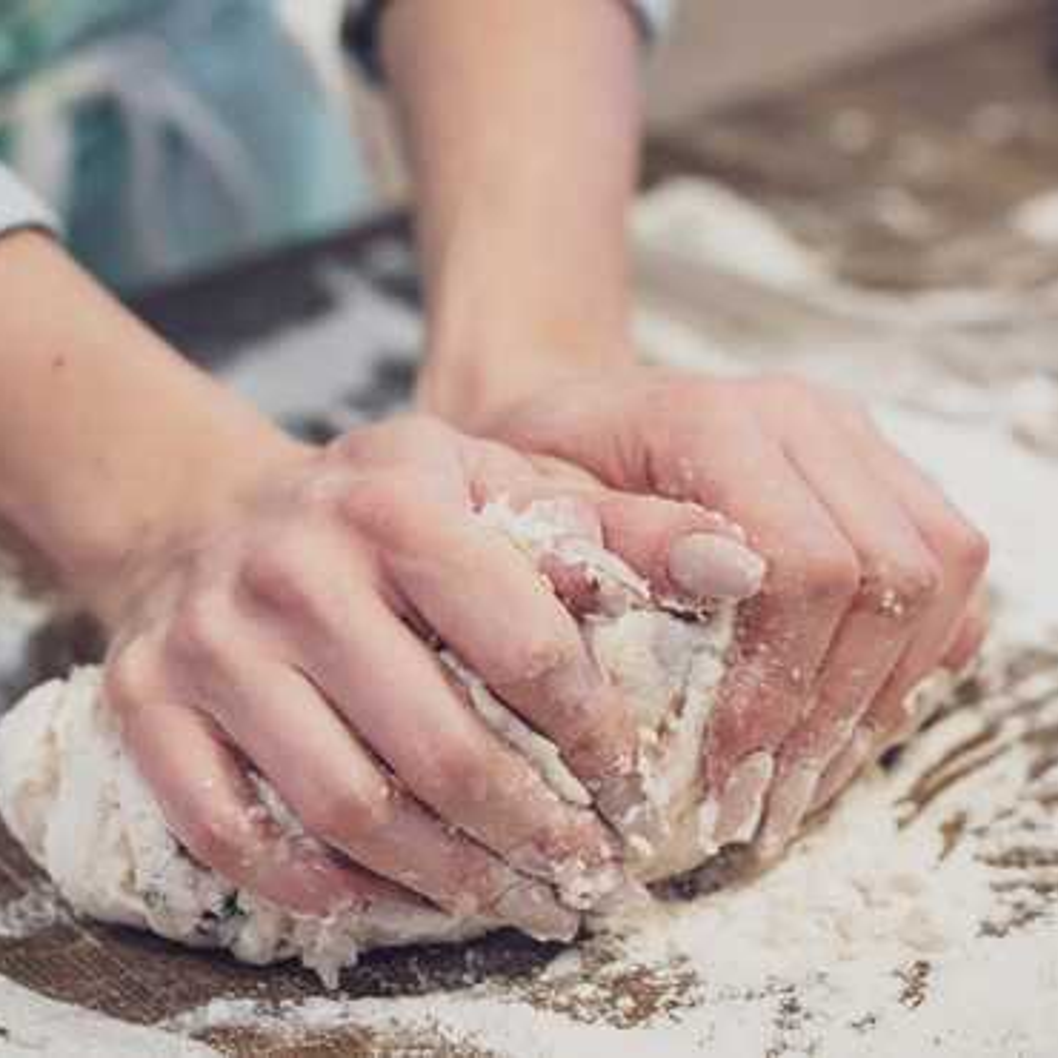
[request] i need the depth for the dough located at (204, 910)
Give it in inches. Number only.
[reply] 27.1
